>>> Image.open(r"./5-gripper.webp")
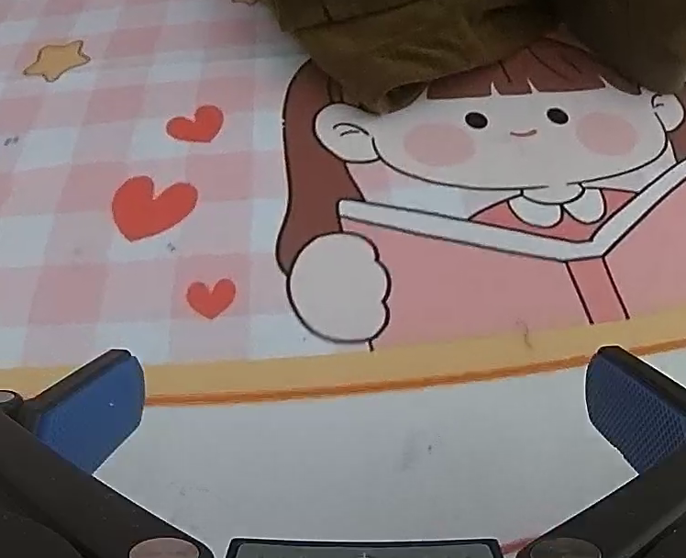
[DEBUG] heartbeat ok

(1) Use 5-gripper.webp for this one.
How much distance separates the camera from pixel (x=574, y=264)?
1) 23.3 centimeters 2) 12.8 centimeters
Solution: 1
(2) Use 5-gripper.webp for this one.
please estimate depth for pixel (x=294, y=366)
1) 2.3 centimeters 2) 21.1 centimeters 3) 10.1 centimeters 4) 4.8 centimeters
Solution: 2
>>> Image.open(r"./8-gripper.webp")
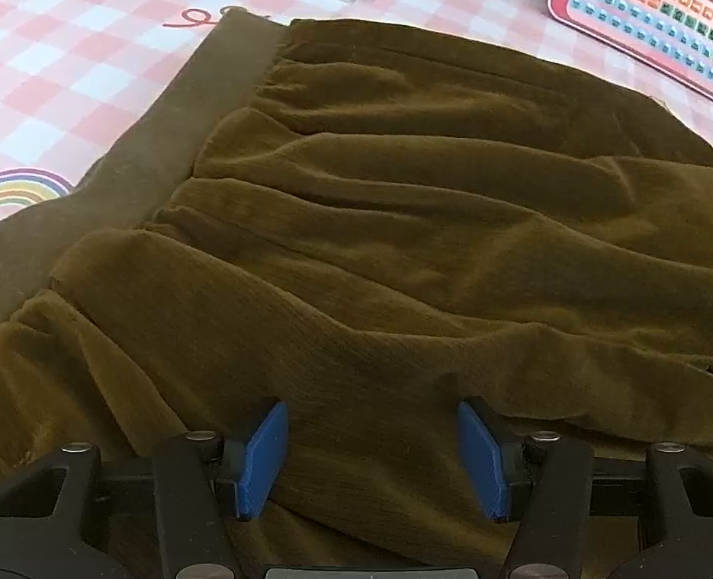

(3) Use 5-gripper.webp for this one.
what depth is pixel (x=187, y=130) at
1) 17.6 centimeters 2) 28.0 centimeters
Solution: 2
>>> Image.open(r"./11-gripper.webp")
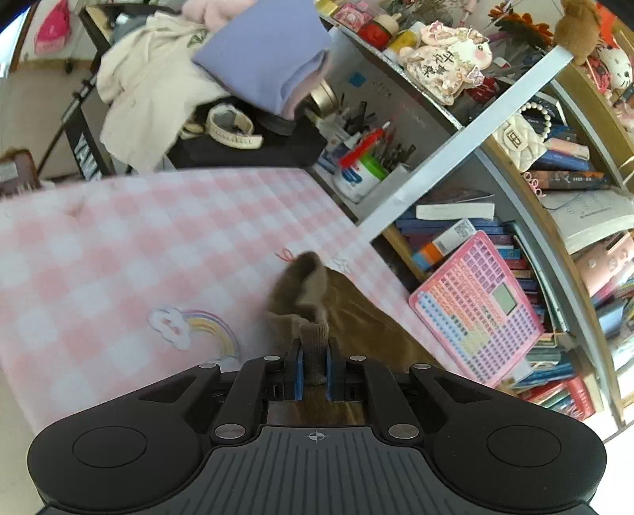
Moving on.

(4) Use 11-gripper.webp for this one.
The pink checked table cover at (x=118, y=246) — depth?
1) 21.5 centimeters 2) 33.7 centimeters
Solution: 1
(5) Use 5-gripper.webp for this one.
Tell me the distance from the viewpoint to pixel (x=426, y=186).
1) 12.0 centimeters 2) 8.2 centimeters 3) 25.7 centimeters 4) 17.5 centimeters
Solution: 3
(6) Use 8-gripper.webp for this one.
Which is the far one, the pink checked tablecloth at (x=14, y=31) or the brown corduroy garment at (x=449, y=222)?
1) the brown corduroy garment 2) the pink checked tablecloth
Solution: 2
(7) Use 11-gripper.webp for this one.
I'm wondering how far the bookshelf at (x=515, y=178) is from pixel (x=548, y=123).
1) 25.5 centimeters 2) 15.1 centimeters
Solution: 2
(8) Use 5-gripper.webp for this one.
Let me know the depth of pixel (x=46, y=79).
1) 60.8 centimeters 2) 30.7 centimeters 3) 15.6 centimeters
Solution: 2
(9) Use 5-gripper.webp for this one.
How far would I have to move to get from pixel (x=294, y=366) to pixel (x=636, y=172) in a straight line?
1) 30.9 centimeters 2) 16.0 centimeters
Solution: 2
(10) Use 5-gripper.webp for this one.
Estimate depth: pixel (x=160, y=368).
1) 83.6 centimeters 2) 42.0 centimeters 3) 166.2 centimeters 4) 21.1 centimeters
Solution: 4
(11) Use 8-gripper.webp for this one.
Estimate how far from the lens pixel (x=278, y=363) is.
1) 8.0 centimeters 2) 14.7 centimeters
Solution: 2
